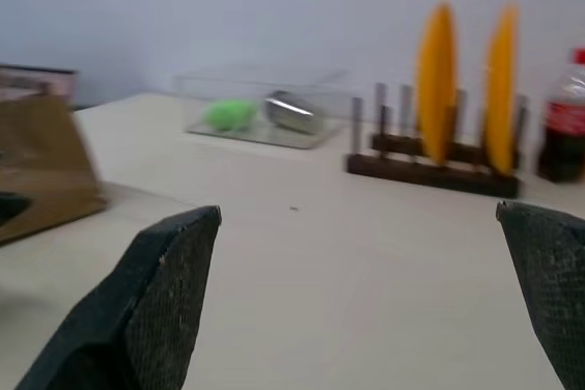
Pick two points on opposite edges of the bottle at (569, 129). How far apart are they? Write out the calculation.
Real size ≈ 15.3 cm
Edge pixels: (561, 182), (584, 48)
Apparent size = √((584 − 561)² + (182 − 48)²) = 136 px
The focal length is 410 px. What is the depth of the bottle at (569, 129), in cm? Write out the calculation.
Depth = focal length × real size / apparent size = 410 × 15.3 / 136 = 46.1 cm
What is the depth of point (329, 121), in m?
0.719
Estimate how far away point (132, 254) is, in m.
0.072
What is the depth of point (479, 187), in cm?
46.4
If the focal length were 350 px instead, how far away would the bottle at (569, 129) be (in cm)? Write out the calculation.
Depth = focal length × real size / apparent size = 350 × 15.3 / 136 = 39.4 cm
